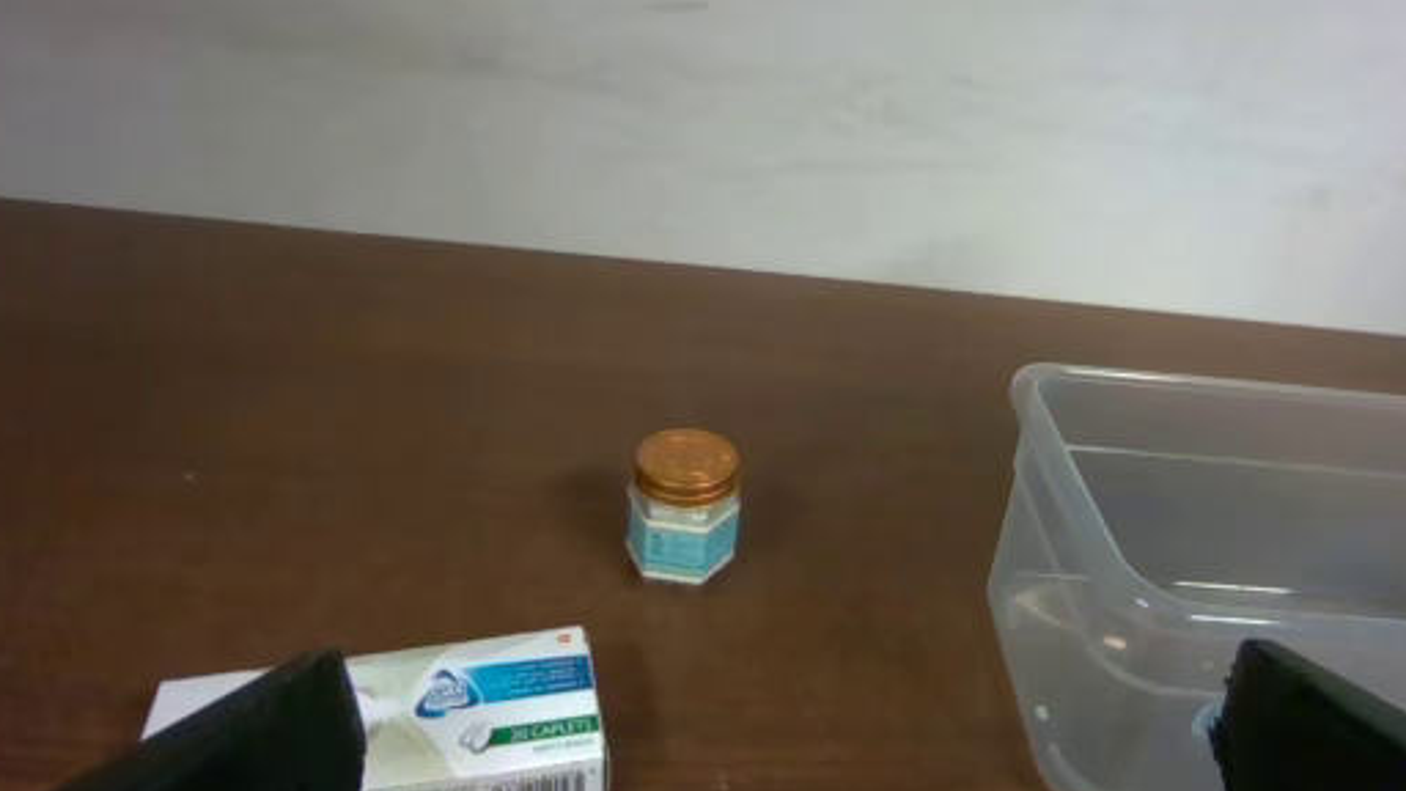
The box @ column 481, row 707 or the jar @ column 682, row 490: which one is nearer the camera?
box
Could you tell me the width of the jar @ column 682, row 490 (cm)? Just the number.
3.9
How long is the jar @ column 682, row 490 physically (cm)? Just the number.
5.9
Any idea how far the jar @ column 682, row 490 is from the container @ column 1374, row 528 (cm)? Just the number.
28.7
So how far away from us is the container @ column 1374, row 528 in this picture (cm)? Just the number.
36.9
